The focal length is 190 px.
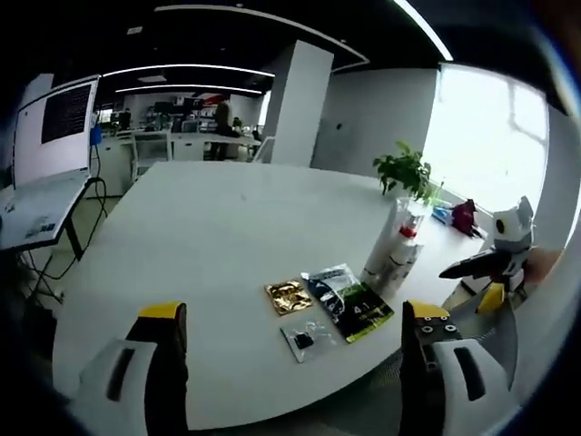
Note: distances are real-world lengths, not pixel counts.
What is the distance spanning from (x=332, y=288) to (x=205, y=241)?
28.2 cm

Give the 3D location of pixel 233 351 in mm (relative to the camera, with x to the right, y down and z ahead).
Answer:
(-77, 171, 191)

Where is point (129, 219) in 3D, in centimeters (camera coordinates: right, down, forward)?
(-44.3, 0.5, 37.4)

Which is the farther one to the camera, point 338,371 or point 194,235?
point 194,235

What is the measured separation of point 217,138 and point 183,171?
190.5 cm

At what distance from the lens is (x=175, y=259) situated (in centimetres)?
31.3

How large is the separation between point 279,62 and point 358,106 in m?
1.612

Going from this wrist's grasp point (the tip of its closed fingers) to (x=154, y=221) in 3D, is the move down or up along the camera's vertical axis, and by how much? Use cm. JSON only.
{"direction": "up", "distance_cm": 4.0}

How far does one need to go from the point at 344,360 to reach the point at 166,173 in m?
0.942

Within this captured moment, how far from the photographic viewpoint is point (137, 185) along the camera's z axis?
567 millimetres

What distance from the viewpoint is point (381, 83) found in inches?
91.87

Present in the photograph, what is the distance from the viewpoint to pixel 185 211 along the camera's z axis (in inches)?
18.93

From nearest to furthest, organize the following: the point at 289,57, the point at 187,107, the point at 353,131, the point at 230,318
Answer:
the point at 230,318, the point at 289,57, the point at 353,131, the point at 187,107

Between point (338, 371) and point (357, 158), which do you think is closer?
point (338, 371)

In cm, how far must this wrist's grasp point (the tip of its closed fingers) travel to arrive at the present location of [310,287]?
21.7

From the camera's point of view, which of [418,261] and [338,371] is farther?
[418,261]

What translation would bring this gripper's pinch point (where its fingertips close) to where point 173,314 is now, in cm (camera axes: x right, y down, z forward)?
(-6.1, 0.1, -4.7)

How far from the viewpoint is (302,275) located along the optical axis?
1.153 ft

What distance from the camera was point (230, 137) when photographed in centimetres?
269.5

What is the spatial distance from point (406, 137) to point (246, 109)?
5.314 m

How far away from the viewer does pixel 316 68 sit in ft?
7.846

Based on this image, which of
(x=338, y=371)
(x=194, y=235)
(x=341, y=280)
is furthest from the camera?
(x=194, y=235)

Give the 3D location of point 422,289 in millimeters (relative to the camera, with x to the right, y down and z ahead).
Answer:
(307, 172, 358)

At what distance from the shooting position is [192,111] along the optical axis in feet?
12.844

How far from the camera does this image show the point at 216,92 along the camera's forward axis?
15.865 feet

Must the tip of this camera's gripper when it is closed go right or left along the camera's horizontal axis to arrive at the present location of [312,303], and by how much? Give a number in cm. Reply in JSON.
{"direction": "right", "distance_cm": 3.4}

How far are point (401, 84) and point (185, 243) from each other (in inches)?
128.72
